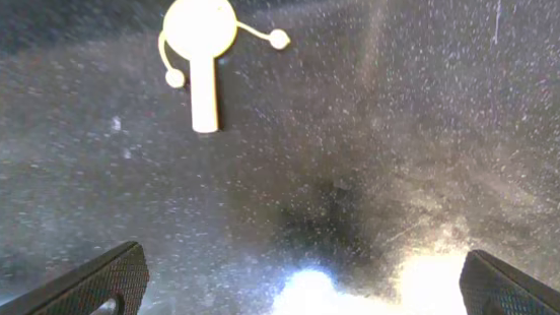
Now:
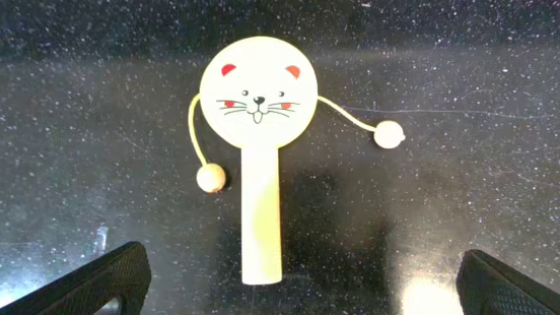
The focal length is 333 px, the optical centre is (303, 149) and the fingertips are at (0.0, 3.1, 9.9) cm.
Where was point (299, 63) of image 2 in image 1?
[222, 4]
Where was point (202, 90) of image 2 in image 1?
[164, 28]
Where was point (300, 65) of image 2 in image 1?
[222, 5]
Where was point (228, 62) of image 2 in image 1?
[178, 8]
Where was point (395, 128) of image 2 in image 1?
[281, 36]
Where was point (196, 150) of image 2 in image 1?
[164, 62]
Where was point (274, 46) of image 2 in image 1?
out of view
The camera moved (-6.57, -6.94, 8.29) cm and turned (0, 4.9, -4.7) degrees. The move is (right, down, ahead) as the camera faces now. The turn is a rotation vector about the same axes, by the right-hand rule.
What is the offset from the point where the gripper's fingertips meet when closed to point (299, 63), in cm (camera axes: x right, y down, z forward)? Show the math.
Same point in image 1: (222, 4)
Lens distortion: small
Without the rotation = (222, 4) rotated by (0, -4.9, 4.7) degrees = (204, -7)
Shift in x = 204 - 299 = -95 px
Pixels from centre = 204 - 303 = -99 px
Depth = (focal length * move right - pixels from centre * move ahead) / shift = (333 * (-6.57) - (-99) * 8.29) / (-95) = (-2187.81 - (-820.71)) / (-95) = -1367.1 / (-95) = 14.4 cm
Right of the camera = (x - centre x) * depth / focal length = (299 - 303) * 14.4 / 333 = -0.2 cm
Down from the camera = (y - centre y) * depth / focal length = (63 - 149) * 14.4 / 333 = -3.7 cm
Offset = (right, down, depth) - fingertips = (-0.2, -3.7, 14.4) - (0.0, 3.1, 9.9) = (-0.2, -6.8, 4.5) cm
Between the fingers? no
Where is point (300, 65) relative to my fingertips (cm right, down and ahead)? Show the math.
Same point in image 1: (222, 5)
Lens distortion: small
Without the rotation = (222, 5) rotated by (0, -4.9, 4.7) degrees = (204, -6)
Shift in x = 204 - 300 = -96 px
Pixels from centre = 204 - 303 = -99 px
Depth = (focal length * move right - pixels from centre * move ahead) / shift = (333 * (-6.57) - (-99) * 8.29) / (-96) = (-2187.81 - (-820.71)) / (-96) = -1367.1 / (-96) = 14.2 cm
Right of the camera = (x - centre x) * depth / focal length = (300 - 303) * 14.2 / 333 = -0.1 cm
Down from the camera = (y - centre y) * depth / focal length = (65 - 149) * 14.2 / 333 = -3.6 cm
Offset = (right, down, depth) - fingertips = (-0.1, -3.6, 14.2) - (0.0, 3.1, 9.9) = (-0.1, -6.7, 4.3) cm
Between the fingers? no
